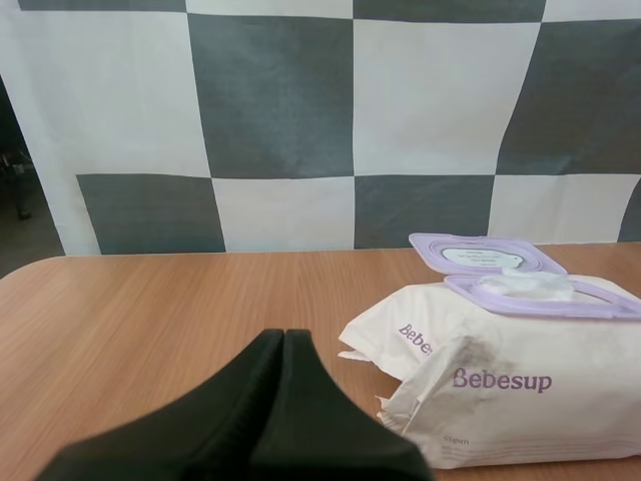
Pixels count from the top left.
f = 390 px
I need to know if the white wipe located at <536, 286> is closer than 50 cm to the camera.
yep
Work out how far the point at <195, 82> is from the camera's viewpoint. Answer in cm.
approx. 37.5 cm
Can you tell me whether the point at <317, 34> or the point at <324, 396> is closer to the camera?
the point at <324, 396>
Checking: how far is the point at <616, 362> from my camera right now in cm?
approx. 20.5 cm
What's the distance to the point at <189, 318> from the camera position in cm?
approx. 36.1 cm
